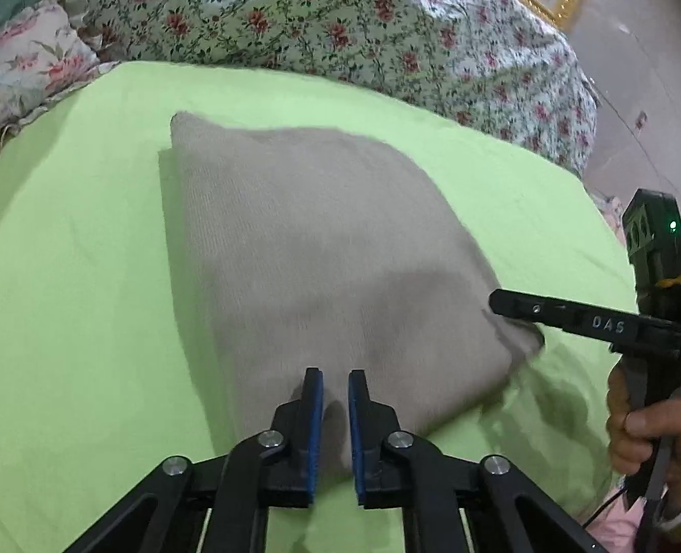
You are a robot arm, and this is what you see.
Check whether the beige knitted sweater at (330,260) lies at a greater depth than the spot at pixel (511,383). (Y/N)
N
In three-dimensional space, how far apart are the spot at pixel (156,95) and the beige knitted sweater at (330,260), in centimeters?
Just about 37.7cm.
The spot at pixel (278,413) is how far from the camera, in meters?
Looks like 0.089m.
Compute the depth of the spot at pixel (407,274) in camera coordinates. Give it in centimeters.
Roughly 18.5cm from the viewpoint.
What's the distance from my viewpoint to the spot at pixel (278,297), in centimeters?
Depth: 14.1cm.
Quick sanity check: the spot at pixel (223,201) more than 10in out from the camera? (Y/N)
N
